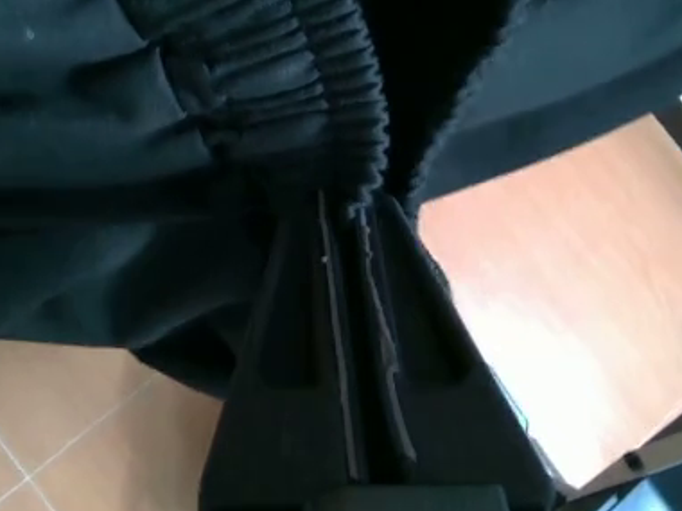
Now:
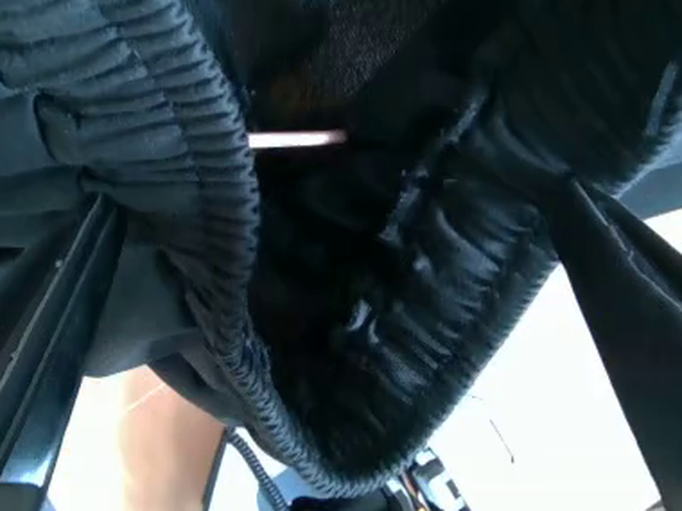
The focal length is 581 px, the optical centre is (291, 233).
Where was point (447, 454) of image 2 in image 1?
hidden
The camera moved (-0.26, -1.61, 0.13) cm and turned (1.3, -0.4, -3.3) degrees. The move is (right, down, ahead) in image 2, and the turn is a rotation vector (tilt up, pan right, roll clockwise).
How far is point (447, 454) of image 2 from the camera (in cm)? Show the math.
Same point in image 1: hidden, so can't triangulate
Depth: about 102.6 cm
